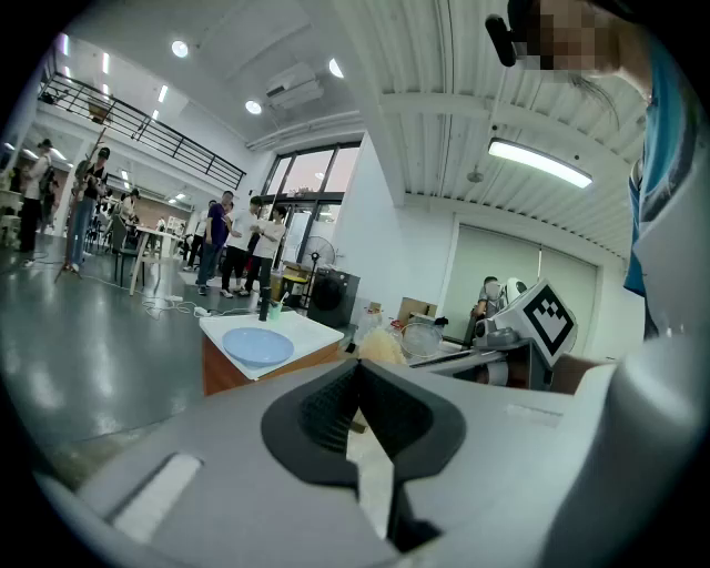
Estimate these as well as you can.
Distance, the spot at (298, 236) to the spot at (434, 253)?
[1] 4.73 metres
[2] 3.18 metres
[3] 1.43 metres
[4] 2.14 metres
[2]
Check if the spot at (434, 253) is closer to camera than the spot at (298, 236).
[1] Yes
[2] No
[1]
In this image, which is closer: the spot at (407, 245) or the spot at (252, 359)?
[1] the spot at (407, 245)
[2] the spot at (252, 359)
[2]
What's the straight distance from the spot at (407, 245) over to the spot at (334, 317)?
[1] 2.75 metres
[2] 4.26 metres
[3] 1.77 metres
[3]
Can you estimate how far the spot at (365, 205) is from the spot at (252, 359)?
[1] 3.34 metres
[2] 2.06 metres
[1]
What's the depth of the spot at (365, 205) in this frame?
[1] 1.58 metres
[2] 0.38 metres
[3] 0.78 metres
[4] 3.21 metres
[4]
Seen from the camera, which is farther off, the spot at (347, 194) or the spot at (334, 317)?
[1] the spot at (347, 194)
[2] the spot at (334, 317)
[1]
